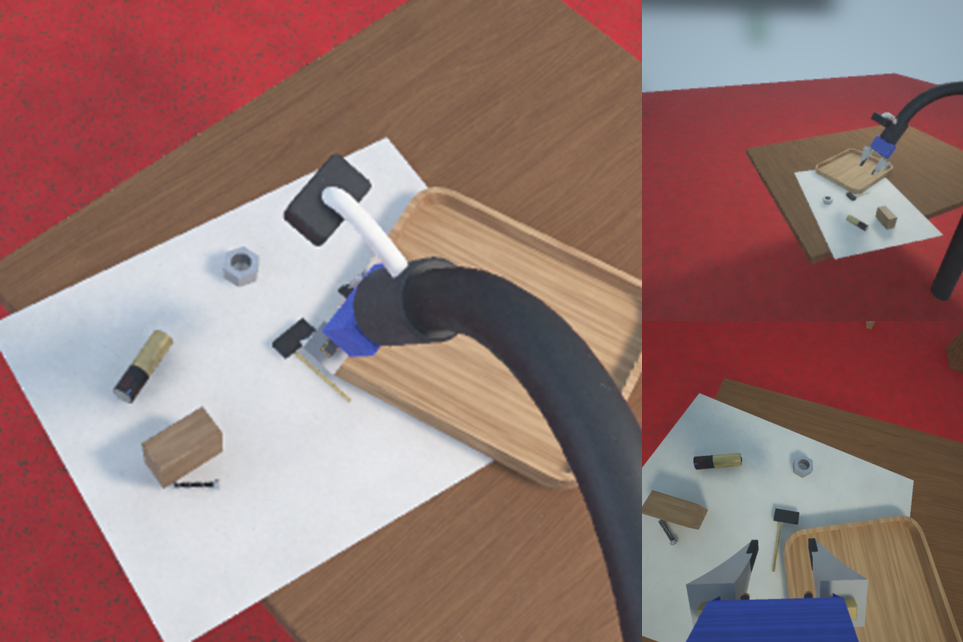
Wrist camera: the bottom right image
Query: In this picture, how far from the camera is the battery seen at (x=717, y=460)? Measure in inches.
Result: The camera is 11 in from the battery seen at (x=717, y=460).
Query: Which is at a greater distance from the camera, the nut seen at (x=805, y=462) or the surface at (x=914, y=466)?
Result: I think the surface at (x=914, y=466).
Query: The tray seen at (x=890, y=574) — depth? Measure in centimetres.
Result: Around 29 cm.
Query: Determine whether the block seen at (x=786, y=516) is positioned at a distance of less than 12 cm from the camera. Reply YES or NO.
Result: NO
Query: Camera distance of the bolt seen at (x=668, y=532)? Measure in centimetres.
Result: It's roughly 24 cm from the lens.
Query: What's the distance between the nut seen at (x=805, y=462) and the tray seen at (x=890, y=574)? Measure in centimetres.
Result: Just about 23 cm.
